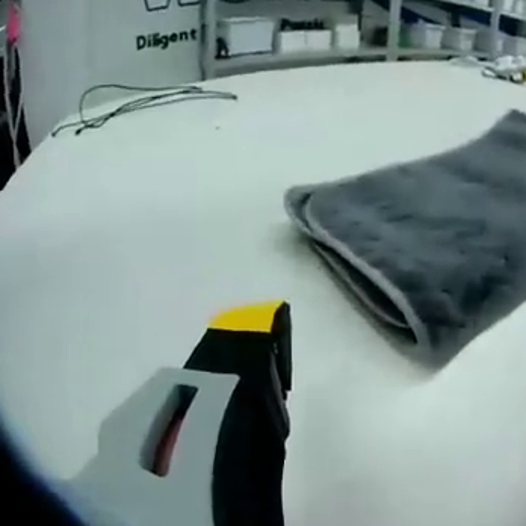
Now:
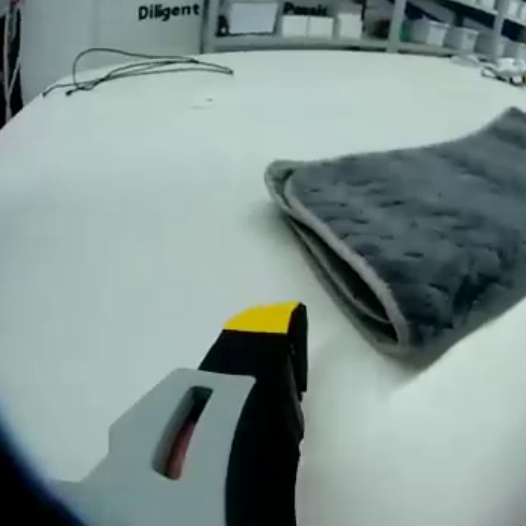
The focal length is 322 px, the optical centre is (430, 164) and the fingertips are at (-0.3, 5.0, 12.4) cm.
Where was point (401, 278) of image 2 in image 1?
[415, 286]
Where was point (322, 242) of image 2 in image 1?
[343, 259]
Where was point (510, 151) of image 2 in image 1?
[510, 155]
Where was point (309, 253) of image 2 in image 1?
[331, 270]
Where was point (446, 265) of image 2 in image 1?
[454, 270]
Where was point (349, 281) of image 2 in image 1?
[370, 293]
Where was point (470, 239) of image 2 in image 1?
[477, 245]
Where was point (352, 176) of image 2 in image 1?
[364, 194]
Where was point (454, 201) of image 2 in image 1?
[459, 210]
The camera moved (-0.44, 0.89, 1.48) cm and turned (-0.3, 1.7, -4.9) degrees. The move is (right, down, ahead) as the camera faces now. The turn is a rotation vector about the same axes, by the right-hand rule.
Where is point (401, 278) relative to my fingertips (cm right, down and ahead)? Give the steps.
Match in image 1: (415, 286)
Lens distortion: small
With the camera's turn undone = (415, 286) rotated by (0.3, -1.7, 4.9) degrees = (395, 282)
Shift in x = 395 - 401 = -6 px, too small to triangulate
Estimated depth ≈ 13.7 cm
Right of the camera ≈ -1.3 cm
Down from the camera ≈ 5.0 cm
From the fingertips = (right, down, depth) - fingertips = (-1.3, 5.0, 13.7) - (-0.3, 5.0, 12.4) = (-1.0, 0.0, 1.3) cm
Is that point where the fingertips would close? maybe
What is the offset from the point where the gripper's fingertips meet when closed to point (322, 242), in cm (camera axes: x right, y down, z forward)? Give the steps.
Match in image 1: (343, 259)
Lens distortion: small
With the camera's turn undone = (343, 259) rotated by (0.3, -1.7, 4.9) degrees = (325, 250)
Shift in y = 250 - 242 = 8 px, too small to triangulate
Estimated depth ≈ 17.1 cm
Right of the camera ≈ -6.1 cm
Down from the camera ≈ 4.4 cm
From the fingertips = (right, down, depth) - fingertips = (-6.1, 4.4, 17.1) - (-0.3, 5.0, 12.4) = (-5.8, -0.6, 4.7) cm
Is that point where the fingertips would close? no
